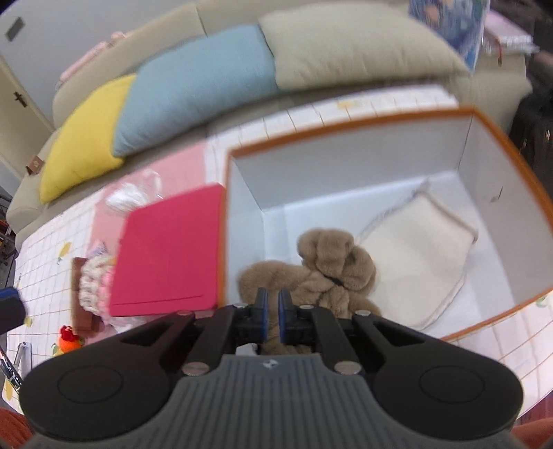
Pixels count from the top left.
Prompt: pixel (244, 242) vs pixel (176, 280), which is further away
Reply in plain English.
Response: Between pixel (244, 242) and pixel (176, 280), the object deeper in the scene is pixel (244, 242).

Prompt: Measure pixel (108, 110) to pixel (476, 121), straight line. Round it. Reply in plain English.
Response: Pixel (108, 110) and pixel (476, 121) sit about 32 inches from each other.

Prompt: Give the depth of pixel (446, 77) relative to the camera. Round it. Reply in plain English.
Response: The camera depth at pixel (446, 77) is 16 inches.

